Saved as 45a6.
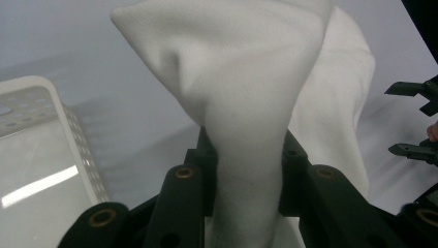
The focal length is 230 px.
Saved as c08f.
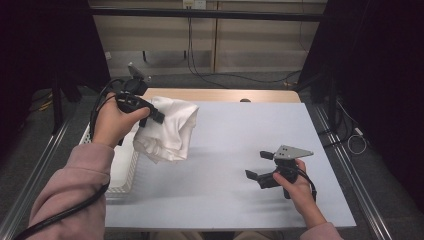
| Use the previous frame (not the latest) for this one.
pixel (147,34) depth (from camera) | 0.093 m |
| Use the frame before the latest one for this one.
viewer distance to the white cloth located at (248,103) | 0.077 m |
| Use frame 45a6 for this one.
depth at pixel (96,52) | 0.286 m |
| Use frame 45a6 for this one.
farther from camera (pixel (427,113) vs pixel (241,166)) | Pixel (427,113) |
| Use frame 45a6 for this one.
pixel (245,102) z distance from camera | 0.077 m |
